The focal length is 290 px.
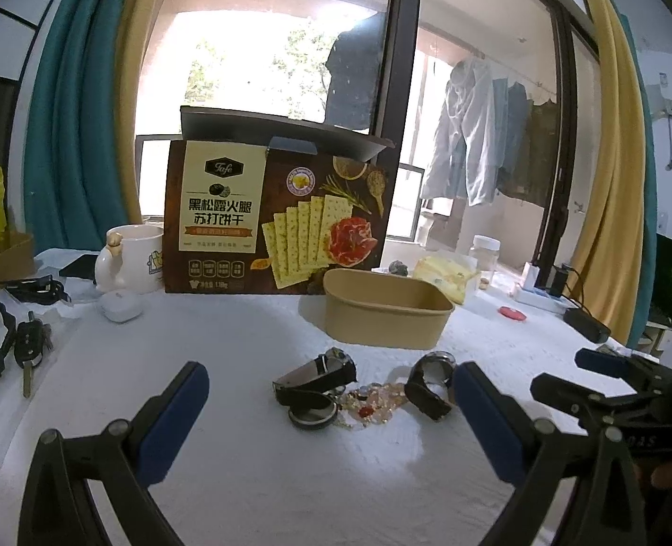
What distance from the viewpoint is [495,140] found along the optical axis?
1.237m

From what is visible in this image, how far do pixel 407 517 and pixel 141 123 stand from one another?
2282 millimetres

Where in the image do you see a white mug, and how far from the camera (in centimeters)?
(131,257), 31.8 centimeters

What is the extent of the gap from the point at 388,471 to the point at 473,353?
22.5 centimetres

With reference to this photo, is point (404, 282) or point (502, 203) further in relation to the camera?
point (502, 203)

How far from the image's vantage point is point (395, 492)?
5.93 inches

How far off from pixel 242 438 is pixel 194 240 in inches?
10.59

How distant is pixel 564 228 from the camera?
0.894 metres

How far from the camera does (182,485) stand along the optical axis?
0.125 m

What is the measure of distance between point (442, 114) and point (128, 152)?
1709 millimetres

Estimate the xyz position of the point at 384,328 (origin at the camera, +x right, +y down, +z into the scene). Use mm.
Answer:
(55, 63, 323)

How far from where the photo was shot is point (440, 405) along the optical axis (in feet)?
0.703

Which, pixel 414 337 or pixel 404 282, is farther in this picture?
pixel 404 282

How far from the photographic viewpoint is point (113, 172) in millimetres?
384

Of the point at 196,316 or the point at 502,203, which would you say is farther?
the point at 502,203

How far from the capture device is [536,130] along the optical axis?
126.3 centimetres

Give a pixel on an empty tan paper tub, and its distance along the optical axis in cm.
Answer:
(385, 307), 30.8 cm

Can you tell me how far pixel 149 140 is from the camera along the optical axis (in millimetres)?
1610

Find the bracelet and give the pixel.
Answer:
(373, 399)

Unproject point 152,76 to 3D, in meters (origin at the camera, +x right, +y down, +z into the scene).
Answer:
(-1.217, -1.332, 1.317)

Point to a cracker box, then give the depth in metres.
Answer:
(276, 221), 0.388 metres
